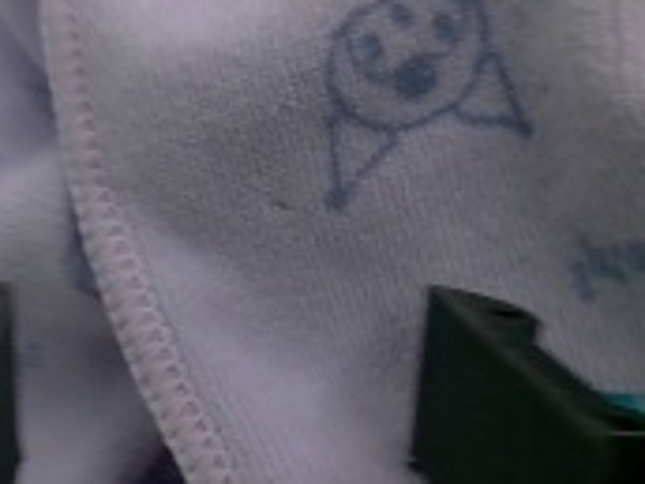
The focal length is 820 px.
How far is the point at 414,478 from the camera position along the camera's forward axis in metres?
0.103

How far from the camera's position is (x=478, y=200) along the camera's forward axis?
4.35 inches

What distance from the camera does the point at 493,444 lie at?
8.8cm

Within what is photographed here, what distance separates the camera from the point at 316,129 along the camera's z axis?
11.3cm

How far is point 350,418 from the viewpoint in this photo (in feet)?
0.357

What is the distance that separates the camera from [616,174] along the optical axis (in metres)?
0.104

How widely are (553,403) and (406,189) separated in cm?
3.9

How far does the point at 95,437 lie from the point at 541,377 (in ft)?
0.197

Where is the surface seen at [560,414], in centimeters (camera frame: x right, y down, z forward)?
(2.1, 1.6, 8.0)

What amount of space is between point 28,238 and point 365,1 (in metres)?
0.059

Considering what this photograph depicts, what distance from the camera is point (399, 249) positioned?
0.363ft

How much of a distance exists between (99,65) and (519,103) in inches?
2.21

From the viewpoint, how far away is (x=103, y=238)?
0.348 feet

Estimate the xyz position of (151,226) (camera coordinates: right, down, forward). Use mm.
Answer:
(-23, -2, 110)

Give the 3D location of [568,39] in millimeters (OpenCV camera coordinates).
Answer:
(28, -24, 107)

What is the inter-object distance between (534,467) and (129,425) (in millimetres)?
54

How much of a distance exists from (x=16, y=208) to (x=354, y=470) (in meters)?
0.065

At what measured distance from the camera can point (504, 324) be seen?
0.096m
